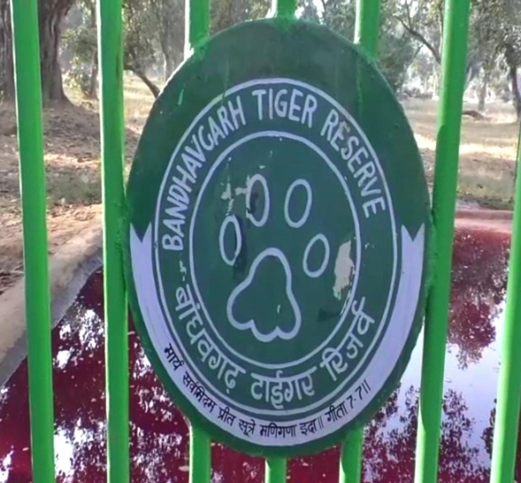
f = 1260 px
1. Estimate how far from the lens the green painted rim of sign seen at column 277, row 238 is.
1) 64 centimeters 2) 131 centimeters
2) 131 centimeters
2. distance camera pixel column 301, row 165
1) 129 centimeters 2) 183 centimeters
1) 129 centimeters
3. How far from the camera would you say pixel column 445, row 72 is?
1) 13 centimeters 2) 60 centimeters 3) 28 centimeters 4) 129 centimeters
4) 129 centimeters
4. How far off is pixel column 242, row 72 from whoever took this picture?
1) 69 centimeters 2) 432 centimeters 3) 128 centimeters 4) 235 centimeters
3) 128 centimeters
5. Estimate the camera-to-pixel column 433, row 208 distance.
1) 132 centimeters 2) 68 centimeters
1) 132 centimeters
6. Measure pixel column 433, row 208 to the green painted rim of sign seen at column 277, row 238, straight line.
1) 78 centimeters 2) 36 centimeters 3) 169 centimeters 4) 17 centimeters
4) 17 centimeters
